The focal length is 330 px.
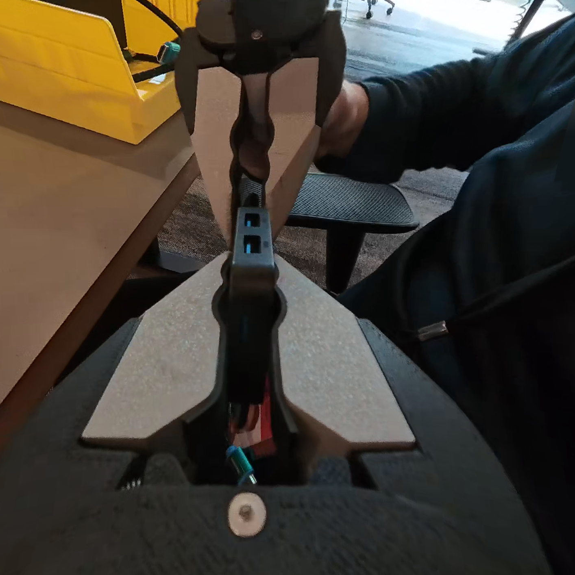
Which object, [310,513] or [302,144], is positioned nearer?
[310,513]

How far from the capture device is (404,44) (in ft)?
10.45

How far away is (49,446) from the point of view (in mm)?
58

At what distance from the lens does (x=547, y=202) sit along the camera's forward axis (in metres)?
0.20

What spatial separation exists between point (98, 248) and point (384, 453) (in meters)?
0.23

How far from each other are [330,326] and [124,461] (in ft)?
0.20

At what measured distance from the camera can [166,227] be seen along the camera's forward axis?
1.28 meters

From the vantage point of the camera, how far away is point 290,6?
0.580 feet

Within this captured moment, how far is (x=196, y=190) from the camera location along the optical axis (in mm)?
1452

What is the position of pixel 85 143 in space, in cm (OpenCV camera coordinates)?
(-19.6, -13.9, 29.3)

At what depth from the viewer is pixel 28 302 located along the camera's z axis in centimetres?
18.8

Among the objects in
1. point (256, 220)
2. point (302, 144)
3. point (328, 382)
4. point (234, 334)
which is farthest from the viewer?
point (302, 144)

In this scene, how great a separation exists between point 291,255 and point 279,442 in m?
1.24

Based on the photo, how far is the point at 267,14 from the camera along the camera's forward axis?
17.6 centimetres

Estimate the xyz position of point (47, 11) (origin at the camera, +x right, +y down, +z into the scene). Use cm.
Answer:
(-17.7, -20.3, 22.0)

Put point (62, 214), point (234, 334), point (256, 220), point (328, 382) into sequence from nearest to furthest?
point (328, 382) < point (234, 334) < point (256, 220) < point (62, 214)

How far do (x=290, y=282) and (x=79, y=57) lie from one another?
281 mm

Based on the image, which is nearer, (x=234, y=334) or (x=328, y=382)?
(x=328, y=382)

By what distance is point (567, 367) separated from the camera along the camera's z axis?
15.7cm

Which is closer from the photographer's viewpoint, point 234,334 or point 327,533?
point 327,533

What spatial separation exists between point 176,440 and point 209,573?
0.084 ft

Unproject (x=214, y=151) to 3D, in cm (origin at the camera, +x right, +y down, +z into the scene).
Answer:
(-3.9, -7.0, 16.4)

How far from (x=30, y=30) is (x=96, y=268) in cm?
20.4
